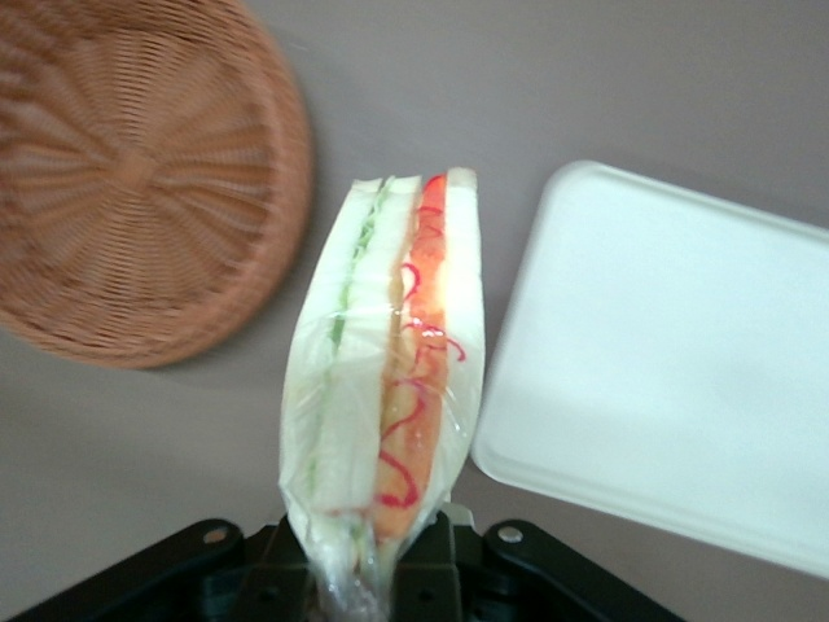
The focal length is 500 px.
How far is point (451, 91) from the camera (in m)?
0.392
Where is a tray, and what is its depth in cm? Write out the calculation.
Pixel: (674, 377)
Opposite edges: (644, 524), (739, 204)
Apparent size = √((739 - 644)² + (524 - 204)²) = 334 px
True size ≈ 27.2 cm
Distance from the camera = focal length × true size / apparent size = 500 × 27.2 / 334 = 40.7 cm
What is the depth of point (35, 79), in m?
0.388
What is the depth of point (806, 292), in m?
0.397
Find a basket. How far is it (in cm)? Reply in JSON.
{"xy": [136, 180], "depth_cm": 39.2}
